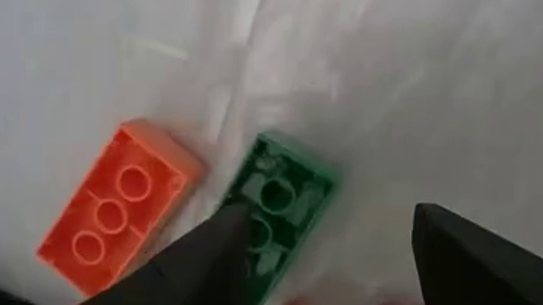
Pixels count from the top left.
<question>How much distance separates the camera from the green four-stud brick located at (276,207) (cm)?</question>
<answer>I'd estimate 16.8 centimeters.</answer>
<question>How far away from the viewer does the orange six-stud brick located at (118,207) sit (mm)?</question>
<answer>Looks like 181 millimeters.</answer>
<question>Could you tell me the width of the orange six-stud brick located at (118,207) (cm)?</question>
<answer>About 3.3 centimeters, judging by the image.</answer>
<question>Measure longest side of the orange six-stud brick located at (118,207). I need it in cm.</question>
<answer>Around 6.9 centimeters long.</answer>
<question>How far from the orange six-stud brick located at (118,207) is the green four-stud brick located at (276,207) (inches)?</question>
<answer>I'd say 2.3 inches.</answer>
